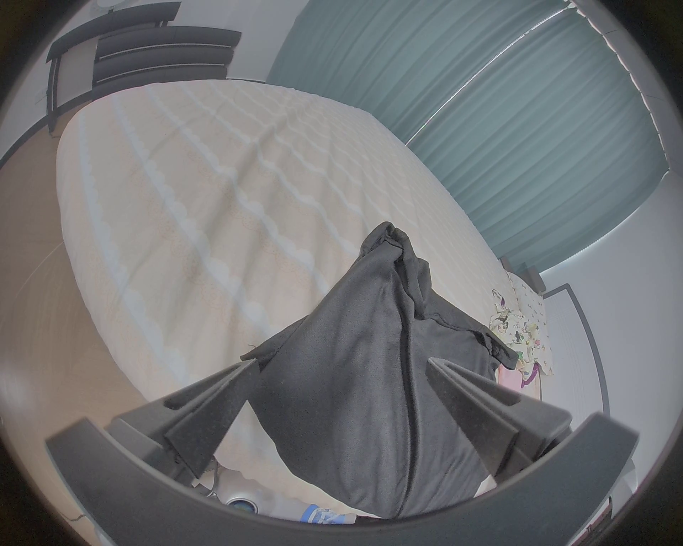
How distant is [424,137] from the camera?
1.16 metres

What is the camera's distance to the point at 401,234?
29.4 cm

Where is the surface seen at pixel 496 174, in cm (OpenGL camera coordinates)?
(121.5, 76.0, -104.6)

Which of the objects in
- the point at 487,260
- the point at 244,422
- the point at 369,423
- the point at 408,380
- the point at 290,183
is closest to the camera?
the point at 244,422

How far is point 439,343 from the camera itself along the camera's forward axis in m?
0.26

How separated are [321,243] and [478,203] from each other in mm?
1651

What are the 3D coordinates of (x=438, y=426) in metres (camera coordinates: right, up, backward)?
(0.131, -0.205, -0.183)

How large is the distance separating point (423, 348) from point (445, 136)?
158.6 cm

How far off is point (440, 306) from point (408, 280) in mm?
106

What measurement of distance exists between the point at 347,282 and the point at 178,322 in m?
0.16

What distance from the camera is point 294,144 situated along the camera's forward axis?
29.7 centimetres

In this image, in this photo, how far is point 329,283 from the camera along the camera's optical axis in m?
0.20

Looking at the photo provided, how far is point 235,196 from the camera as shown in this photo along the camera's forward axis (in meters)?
0.18

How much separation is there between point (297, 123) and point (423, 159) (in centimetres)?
133.7

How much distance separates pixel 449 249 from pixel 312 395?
515mm

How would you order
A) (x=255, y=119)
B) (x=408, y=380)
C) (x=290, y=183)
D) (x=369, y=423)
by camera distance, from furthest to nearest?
(x=255, y=119) → (x=290, y=183) → (x=408, y=380) → (x=369, y=423)

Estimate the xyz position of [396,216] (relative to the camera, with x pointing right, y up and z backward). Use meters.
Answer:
(0.121, 0.120, -0.374)

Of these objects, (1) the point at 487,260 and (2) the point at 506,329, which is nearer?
(2) the point at 506,329

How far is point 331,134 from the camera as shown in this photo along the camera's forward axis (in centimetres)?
41.2

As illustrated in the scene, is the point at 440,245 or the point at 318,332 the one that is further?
the point at 440,245

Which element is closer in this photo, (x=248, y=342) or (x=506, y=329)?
(x=248, y=342)

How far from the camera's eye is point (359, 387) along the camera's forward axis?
0.16 meters

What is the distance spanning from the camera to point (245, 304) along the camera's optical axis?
146mm
